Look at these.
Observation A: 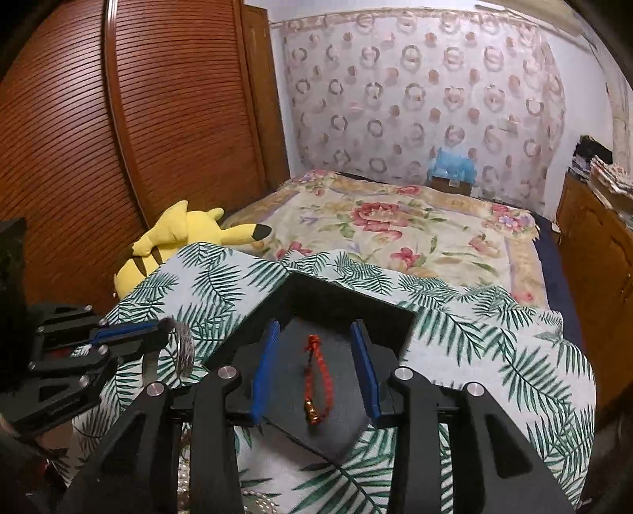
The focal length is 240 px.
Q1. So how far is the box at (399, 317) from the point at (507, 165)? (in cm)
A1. 190.6 cm

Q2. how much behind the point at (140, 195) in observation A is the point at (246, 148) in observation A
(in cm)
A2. 41.4 cm

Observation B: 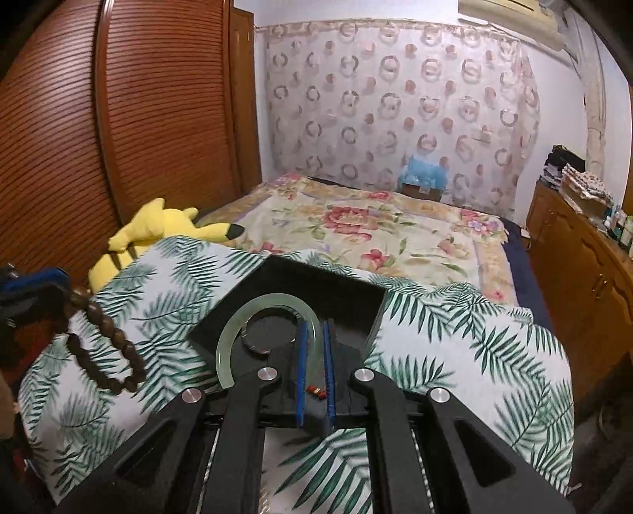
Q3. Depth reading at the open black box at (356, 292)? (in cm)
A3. 21.6 cm

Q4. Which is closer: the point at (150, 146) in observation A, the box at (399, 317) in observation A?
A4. the box at (399, 317) in observation A

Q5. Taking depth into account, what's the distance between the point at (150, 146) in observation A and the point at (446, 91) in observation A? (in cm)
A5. 185.4 cm

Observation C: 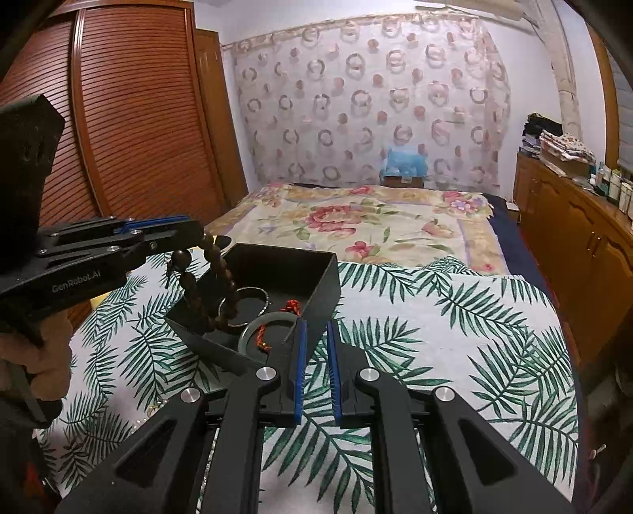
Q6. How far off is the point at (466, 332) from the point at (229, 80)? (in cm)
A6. 254.5 cm

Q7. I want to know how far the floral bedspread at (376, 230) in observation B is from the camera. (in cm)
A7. 99.4 cm

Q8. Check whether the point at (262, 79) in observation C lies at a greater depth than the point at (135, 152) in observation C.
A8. yes

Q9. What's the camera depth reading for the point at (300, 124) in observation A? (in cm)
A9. 196.6 cm

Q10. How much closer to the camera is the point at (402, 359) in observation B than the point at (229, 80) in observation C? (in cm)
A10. 148.4 cm

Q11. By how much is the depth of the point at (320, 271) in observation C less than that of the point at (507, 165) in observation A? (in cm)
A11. 102.9 cm

